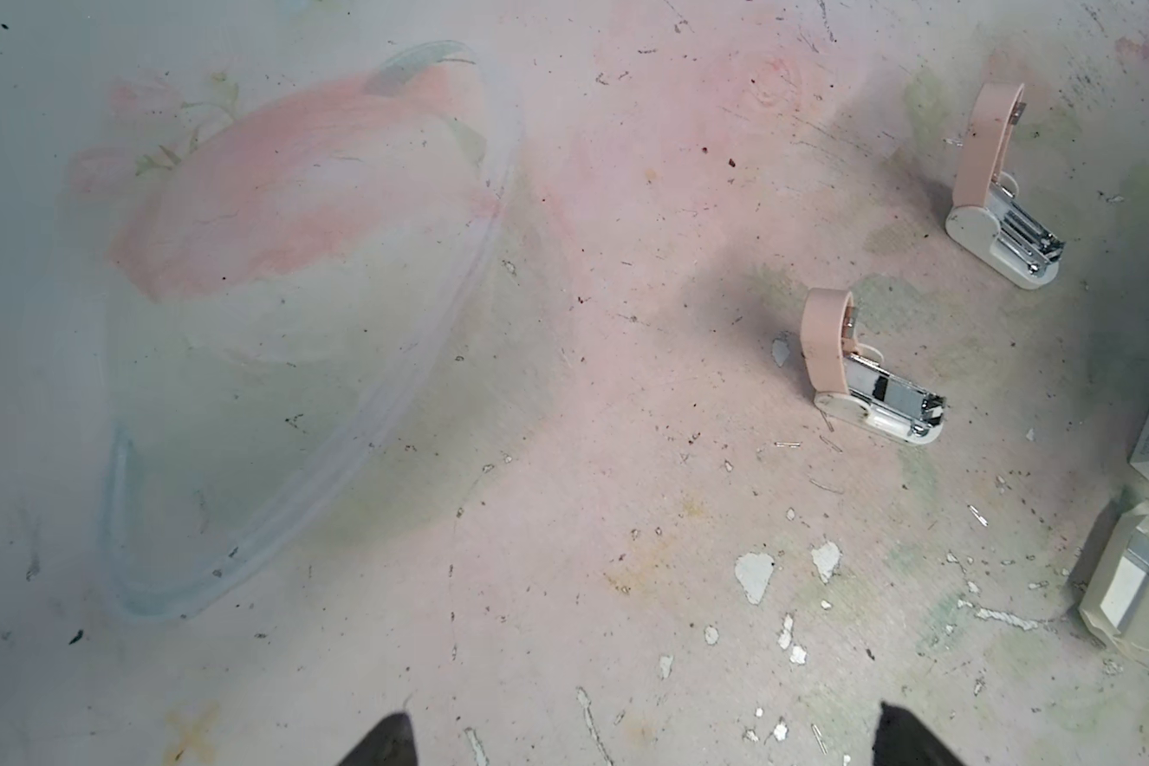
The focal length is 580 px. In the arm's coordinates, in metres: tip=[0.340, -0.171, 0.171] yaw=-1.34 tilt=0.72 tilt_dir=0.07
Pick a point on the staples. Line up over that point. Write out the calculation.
Staples: pixel (1147, 552)
Spot straight below the gripper: (581, 620)
Offset right in the image: about 0.275 m
Offset up in the image: about 0.027 m
Image right, in the arm's axes = (cos(yaw), sin(yaw)) = (cos(-1.34), sin(-1.34)) = (0.229, -0.973)
Image up, in the arm's axes = (-sin(yaw), cos(yaw)) = (0.973, 0.229)
Move = offset right * image right + offset up * image up = 0.275 * (0.229, -0.973) + 0.027 * (0.973, 0.229) = (0.089, -0.261) m
New position = tip + move = (0.340, -0.171) + (0.089, -0.261) = (0.429, -0.432) m
Distance to move = sqrt(0.089^2 + (-0.261)^2) = 0.276 m
Lined up before the move (within 0.02 m)? 0.276 >= 0.02, so no
